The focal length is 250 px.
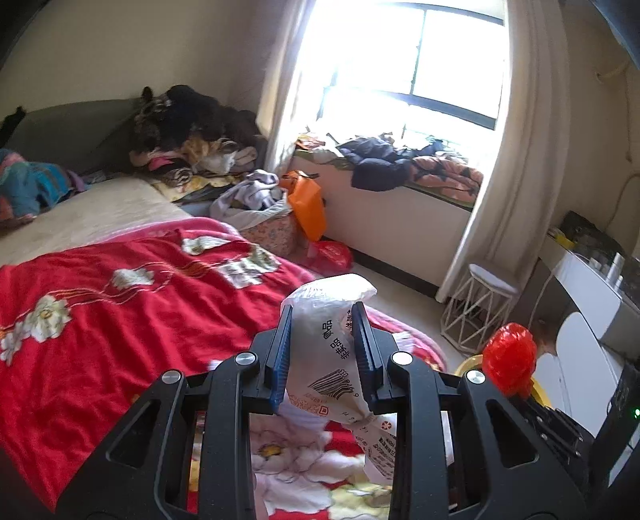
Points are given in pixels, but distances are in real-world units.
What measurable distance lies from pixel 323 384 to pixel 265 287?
407 mm

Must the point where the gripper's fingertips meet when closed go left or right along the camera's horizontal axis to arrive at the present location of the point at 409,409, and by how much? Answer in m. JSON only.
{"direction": "right", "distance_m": 0.024}

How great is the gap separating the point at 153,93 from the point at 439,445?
2.47 m

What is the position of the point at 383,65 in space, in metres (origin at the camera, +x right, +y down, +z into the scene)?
(0.631, -1.863, 1.836)

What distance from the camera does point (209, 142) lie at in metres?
1.41

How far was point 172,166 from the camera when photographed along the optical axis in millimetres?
1340

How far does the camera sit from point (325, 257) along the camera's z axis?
159.4 centimetres

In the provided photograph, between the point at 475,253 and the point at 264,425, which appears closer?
the point at 264,425

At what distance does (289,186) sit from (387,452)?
1.61 metres

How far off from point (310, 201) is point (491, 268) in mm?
1156

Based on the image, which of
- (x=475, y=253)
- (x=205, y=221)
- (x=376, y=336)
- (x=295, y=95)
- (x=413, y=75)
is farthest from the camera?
(x=413, y=75)

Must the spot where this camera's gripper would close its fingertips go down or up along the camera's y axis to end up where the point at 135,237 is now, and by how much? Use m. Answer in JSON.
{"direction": "up", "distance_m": 0.082}

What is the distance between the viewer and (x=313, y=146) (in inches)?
71.62

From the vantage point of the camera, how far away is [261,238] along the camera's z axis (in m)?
1.48

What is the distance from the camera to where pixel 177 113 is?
4.002 feet

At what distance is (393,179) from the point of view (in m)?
1.44

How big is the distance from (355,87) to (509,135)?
170.7 centimetres

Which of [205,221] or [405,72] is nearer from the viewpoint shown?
[205,221]

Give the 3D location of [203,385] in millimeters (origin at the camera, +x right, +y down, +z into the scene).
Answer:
(-37, 42, 64)

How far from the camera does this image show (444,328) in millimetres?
1230

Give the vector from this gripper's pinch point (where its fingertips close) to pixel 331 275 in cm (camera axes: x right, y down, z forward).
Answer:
(7.3, 9.9, 146.1)

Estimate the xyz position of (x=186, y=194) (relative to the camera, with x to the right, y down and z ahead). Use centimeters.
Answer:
(-88.3, -39.7, 142.5)

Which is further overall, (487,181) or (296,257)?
(296,257)

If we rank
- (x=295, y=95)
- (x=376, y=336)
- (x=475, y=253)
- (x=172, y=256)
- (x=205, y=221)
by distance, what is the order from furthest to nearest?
(x=295, y=95)
(x=475, y=253)
(x=205, y=221)
(x=172, y=256)
(x=376, y=336)

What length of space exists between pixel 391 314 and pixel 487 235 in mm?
720

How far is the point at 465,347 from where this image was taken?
3.596ft

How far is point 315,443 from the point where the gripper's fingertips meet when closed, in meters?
0.20
